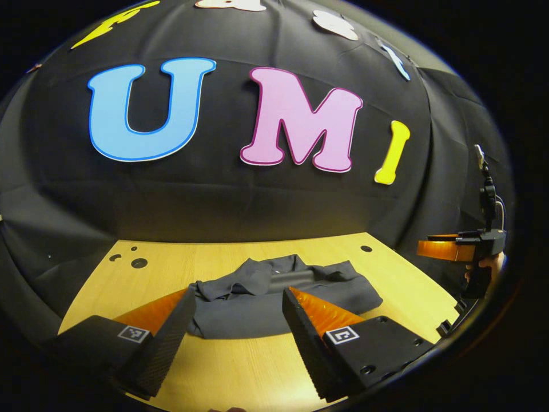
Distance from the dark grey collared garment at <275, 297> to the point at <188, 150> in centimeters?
45.8

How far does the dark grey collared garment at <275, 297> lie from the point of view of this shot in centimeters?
39.5

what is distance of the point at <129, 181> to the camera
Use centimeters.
36.5

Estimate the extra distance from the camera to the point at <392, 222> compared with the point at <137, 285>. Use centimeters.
46.7

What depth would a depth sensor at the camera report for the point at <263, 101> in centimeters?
38.0

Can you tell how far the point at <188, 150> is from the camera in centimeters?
38.6

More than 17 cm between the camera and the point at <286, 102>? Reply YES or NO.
YES

